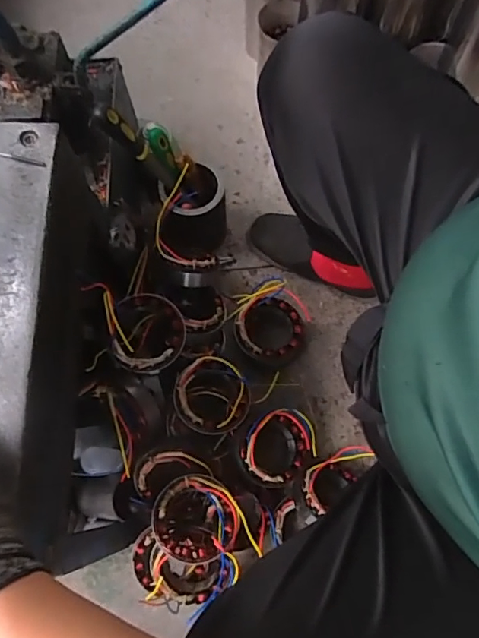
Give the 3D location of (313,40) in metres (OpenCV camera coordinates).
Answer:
(0.067, -0.251, 0.459)

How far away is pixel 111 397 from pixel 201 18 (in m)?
0.951

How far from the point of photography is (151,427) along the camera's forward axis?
27.92 inches

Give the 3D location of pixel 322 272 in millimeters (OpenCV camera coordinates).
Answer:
(149, -81, 884)

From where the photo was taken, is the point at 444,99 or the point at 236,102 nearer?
the point at 444,99

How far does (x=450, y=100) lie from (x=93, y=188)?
0.476 m

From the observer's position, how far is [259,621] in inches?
12.67

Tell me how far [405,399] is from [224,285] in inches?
23.62

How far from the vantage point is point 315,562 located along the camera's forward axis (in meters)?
0.374

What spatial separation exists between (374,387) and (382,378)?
76 mm

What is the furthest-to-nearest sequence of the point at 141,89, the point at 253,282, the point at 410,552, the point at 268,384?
the point at 141,89
the point at 253,282
the point at 268,384
the point at 410,552

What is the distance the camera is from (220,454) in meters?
0.761

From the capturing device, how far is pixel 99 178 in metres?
0.720

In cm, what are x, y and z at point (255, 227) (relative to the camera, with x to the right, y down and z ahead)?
(2.9, -17.2, 94.5)

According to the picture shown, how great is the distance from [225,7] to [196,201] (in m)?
0.635

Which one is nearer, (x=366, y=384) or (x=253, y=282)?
(x=366, y=384)

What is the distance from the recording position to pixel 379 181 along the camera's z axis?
0.468 metres

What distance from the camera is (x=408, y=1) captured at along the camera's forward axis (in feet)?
2.939

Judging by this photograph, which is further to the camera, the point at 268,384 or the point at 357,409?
the point at 268,384

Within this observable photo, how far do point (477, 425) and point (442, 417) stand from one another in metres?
0.027

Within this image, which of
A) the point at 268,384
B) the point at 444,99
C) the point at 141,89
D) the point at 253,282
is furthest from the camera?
the point at 141,89

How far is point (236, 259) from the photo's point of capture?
3.162ft

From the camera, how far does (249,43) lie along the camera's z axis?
1.124 m
